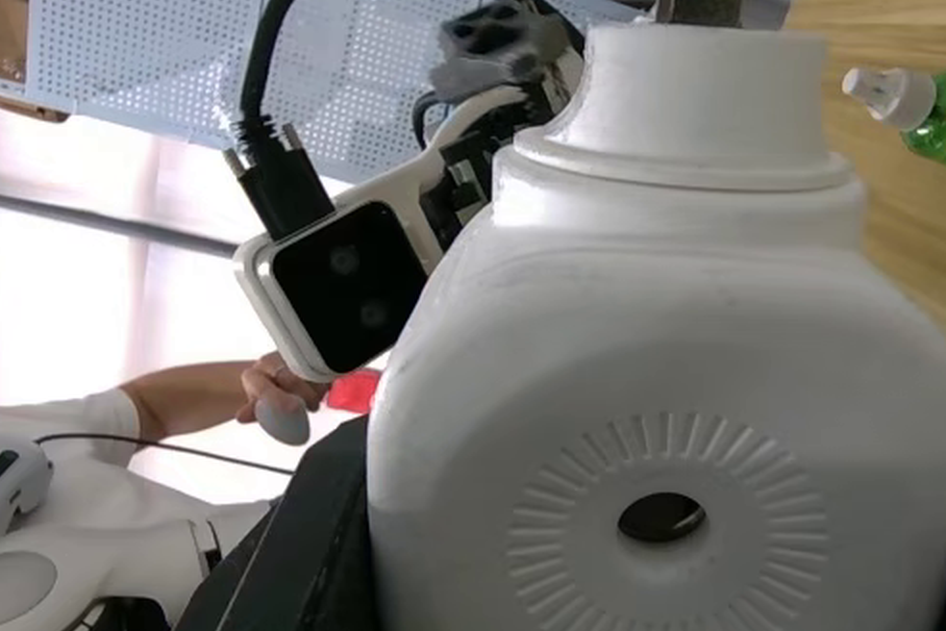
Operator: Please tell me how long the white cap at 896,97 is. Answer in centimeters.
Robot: 3.8 centimeters, roughly.
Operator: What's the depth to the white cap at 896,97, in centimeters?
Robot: 37.7 centimeters, roughly.
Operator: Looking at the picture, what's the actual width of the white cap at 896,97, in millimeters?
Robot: Roughly 25 millimeters.
